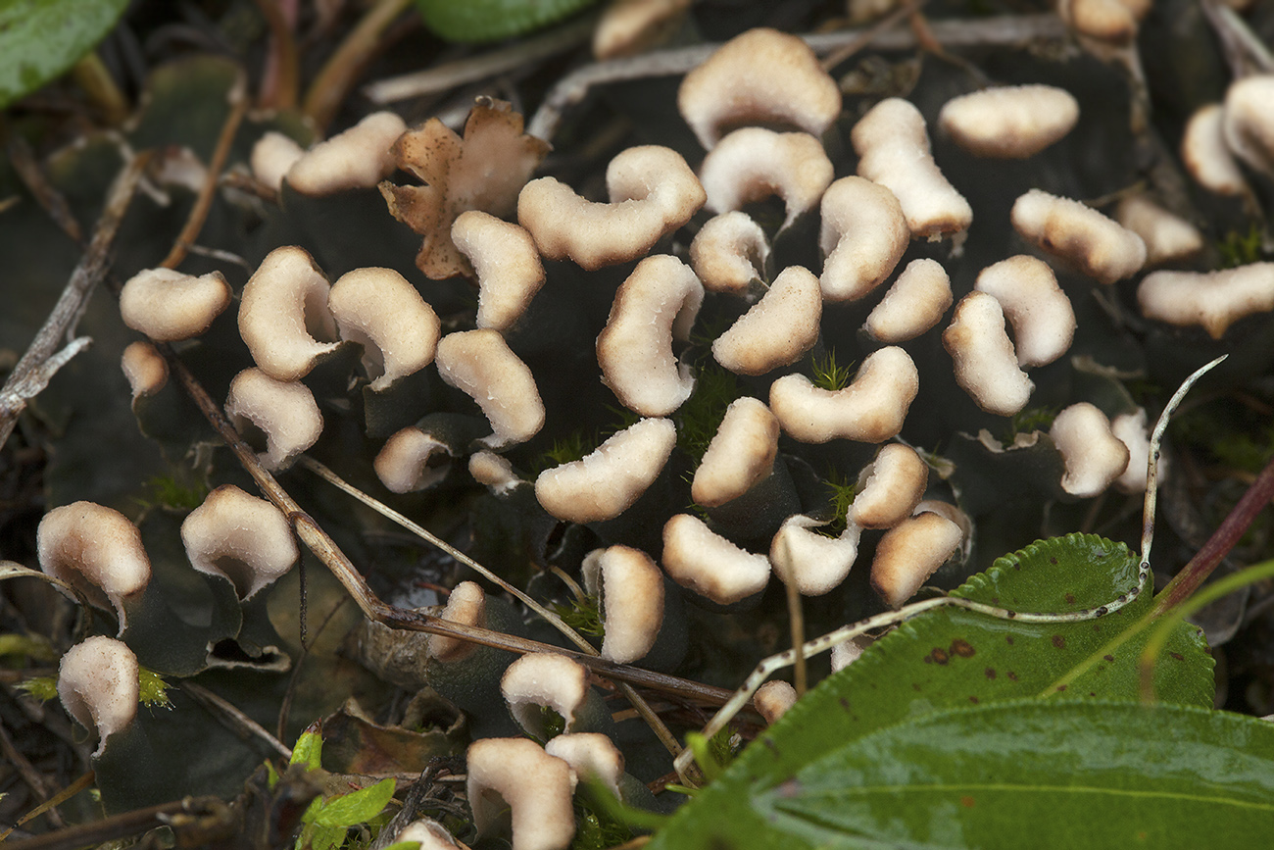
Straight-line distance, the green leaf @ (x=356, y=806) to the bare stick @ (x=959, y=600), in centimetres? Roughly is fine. 3 cm.
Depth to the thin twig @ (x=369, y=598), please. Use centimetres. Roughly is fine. 6 cm.
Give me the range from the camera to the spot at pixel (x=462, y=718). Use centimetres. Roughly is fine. 7 cm.
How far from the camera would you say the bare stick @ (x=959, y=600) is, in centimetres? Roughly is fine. 6 cm.
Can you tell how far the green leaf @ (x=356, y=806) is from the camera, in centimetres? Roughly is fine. 6 cm.
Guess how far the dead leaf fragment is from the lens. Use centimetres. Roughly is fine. 7 cm.
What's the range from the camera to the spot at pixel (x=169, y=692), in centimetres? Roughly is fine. 7 cm.
